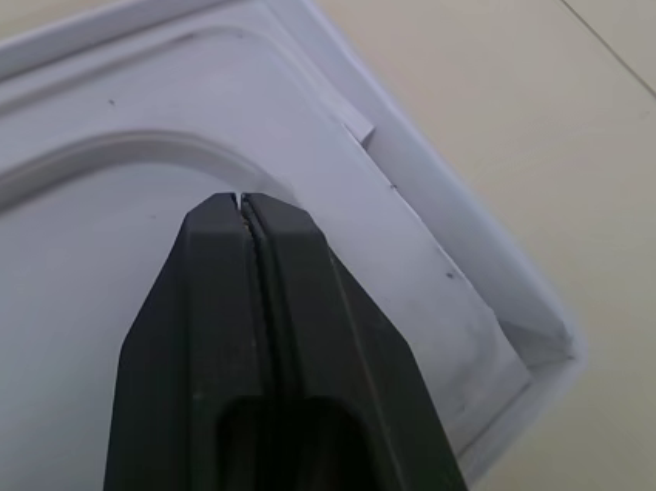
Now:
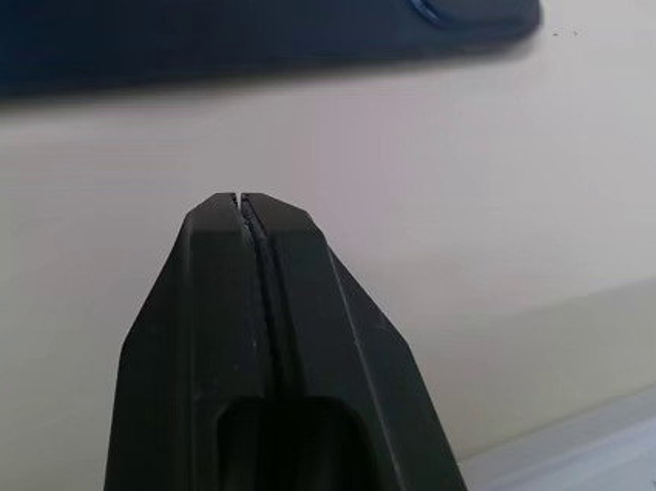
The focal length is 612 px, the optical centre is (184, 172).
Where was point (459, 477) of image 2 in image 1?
on the gripper
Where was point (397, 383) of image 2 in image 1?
on the gripper
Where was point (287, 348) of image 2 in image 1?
on the gripper
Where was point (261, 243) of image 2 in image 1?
on the gripper
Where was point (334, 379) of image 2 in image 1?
on the gripper
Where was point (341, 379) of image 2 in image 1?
on the gripper
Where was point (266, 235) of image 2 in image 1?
on the gripper
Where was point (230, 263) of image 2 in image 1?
on the gripper
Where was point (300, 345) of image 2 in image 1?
on the gripper
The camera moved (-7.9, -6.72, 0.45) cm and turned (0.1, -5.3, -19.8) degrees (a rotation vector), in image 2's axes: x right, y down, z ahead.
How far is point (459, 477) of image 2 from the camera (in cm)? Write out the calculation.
Match in image 1: it moves with the camera, so can't triangulate
Depth by eye ≈ 5.5 cm
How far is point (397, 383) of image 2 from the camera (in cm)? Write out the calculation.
Match in image 1: it moves with the camera, so can't triangulate
Depth by eye ≈ 6.0 cm
